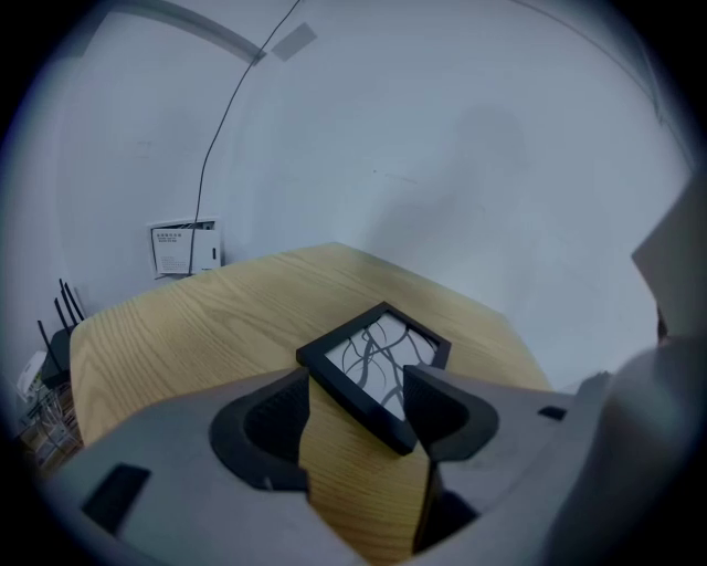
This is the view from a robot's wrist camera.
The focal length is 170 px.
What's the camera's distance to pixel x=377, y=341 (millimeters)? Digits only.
172

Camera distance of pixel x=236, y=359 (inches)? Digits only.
4.4

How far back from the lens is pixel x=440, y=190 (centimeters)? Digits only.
38.5

